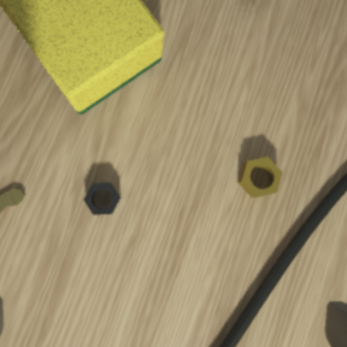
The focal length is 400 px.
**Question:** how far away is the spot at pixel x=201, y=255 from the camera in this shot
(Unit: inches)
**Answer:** 8.4 inches

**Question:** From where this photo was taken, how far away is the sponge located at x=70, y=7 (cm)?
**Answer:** 18.2 centimetres

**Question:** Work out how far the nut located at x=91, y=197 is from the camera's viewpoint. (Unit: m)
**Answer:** 0.202 metres

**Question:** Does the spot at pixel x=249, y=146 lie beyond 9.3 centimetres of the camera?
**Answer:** Yes

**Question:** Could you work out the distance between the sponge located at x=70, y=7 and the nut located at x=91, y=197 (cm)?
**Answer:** 9.2 centimetres

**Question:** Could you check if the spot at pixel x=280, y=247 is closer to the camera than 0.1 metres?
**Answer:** No

